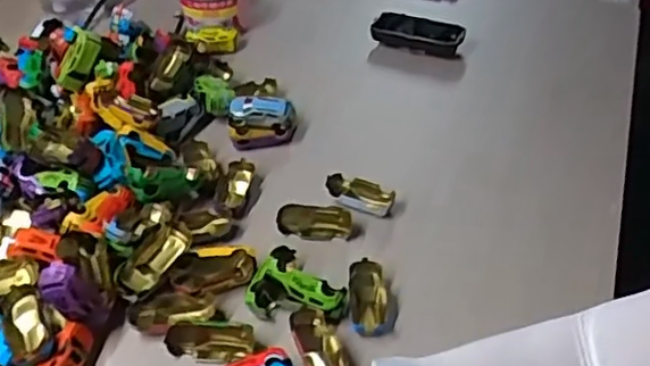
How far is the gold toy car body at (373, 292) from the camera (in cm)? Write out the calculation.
Edges: (367, 257), (370, 337)
Real size: about 6.1 cm
Apparent size = sqrt((370 - 367)^2 + (337 - 257)^2) = 80 px
Focal length: about 690 px
Distance from the camera = focal length * real size / apparent size = 690 * 6.1 / 80 = 52.6 cm
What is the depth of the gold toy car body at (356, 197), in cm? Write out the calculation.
Edges: (325, 182), (393, 205)
Real size: about 6.6 cm
Apparent size = sqrt((393 - 325)^2 + (205 - 182)^2) = 72 px
Distance from the camera = focal length * real size / apparent size = 690 * 6.6 / 72 = 63.2 cm
